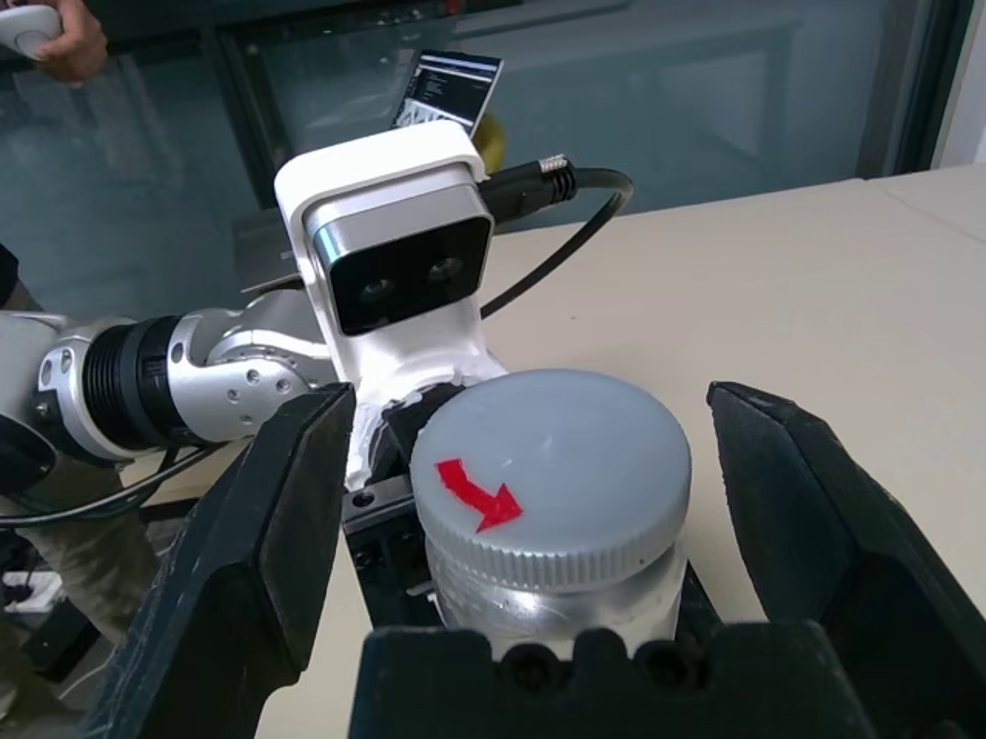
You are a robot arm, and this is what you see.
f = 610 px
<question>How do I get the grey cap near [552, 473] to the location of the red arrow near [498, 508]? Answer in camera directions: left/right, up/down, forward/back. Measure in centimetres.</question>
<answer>Left: 1.0 centimetres; down: 0.5 centimetres; back: 0.6 centimetres.</answer>
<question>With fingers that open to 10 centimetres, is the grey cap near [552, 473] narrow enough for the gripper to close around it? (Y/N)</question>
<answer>Y.</answer>
